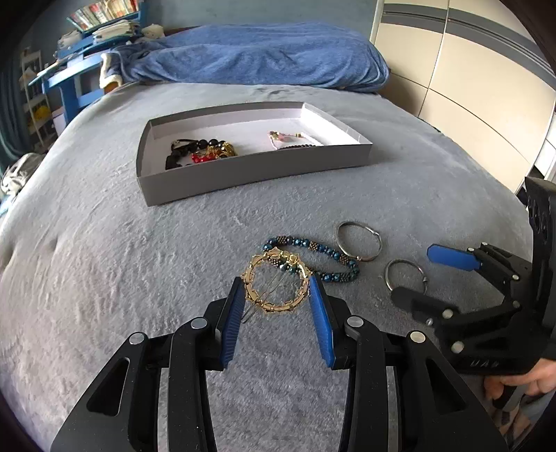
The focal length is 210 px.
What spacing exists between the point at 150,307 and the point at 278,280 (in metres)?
0.095

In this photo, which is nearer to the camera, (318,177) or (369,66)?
(318,177)

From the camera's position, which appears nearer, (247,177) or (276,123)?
(247,177)

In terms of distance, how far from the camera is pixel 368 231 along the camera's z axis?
0.645 ft

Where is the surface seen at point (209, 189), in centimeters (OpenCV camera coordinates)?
(-6.9, -4.0, 20.4)

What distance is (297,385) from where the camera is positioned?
101mm

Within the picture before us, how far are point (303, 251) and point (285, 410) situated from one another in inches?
4.71

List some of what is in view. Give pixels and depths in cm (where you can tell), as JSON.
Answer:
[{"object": "blue bead bracelet", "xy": [313, 256]}, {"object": "grey blanket", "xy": [104, 261], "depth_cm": 13.8}, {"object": "gold brooch", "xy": [276, 287], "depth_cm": 14.7}, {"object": "box", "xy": [243, 174], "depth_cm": 21.0}]

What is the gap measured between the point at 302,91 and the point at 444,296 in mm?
725

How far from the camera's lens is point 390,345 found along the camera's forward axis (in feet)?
0.212

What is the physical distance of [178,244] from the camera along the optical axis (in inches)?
6.37

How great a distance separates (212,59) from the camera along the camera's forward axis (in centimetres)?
68.1

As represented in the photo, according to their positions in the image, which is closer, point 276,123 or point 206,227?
point 206,227

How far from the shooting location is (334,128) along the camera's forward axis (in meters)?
0.324

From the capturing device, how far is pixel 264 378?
10.3 centimetres

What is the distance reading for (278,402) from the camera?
93mm

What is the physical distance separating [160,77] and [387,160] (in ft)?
3.064

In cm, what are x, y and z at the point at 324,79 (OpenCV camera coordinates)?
(20.4, -67.0, 76.8)
